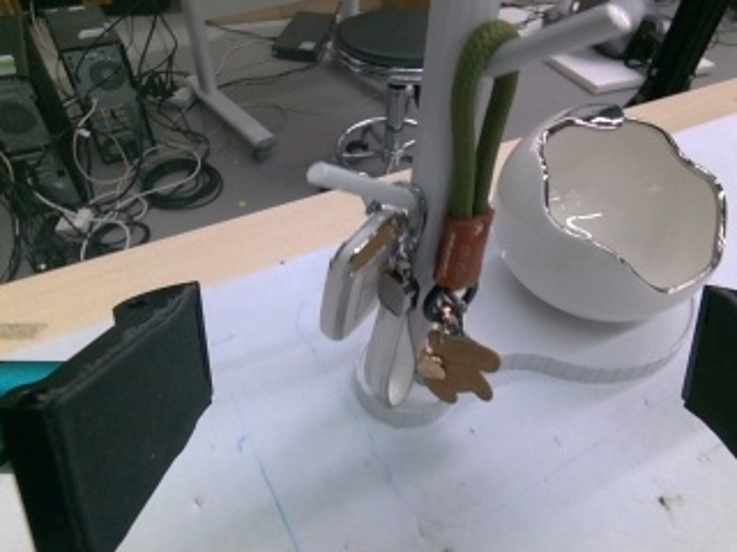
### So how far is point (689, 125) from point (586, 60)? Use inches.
Roughly 73.9 inches

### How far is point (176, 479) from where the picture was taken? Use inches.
Roughly 9.8 inches

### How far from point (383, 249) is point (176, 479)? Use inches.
Roughly 6.2 inches

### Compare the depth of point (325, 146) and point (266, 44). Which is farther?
Point (266, 44)

